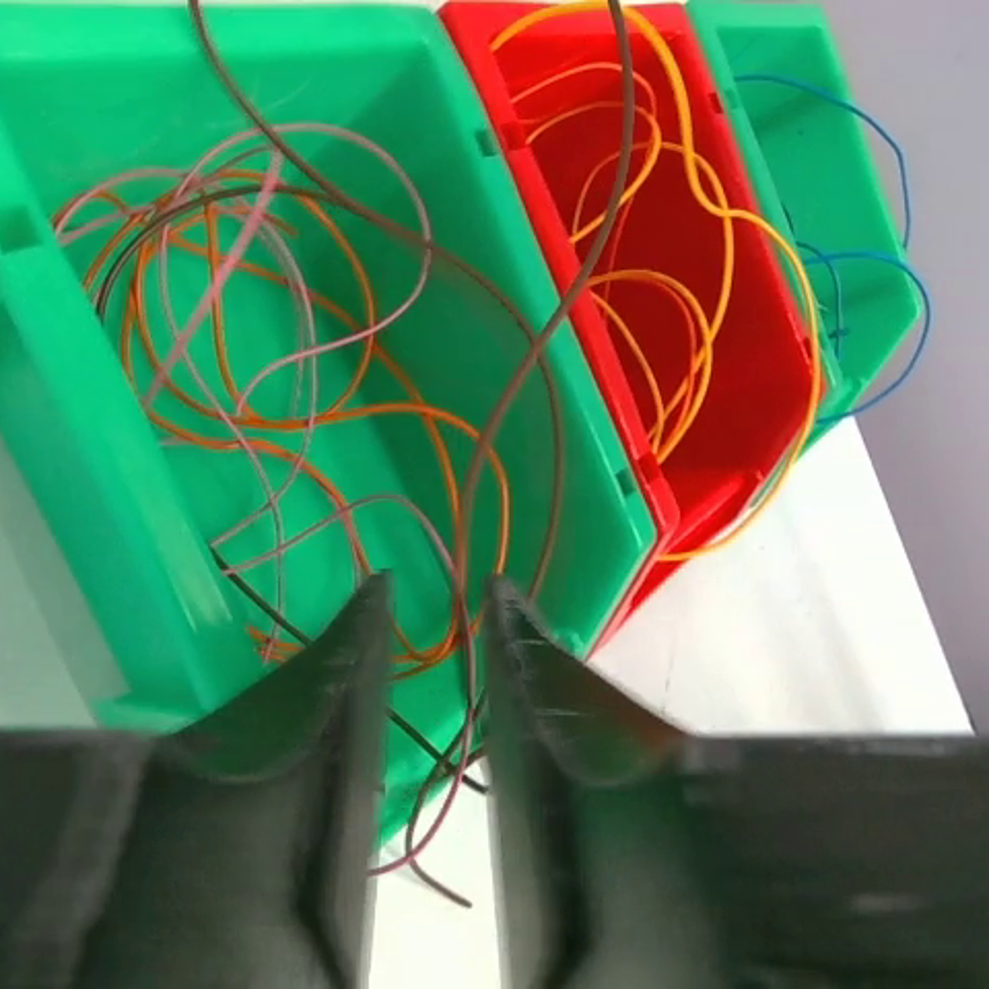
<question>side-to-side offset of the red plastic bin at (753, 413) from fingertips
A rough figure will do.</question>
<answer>right: 120 mm</answer>
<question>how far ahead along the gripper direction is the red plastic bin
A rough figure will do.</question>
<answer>about 136 mm</answer>
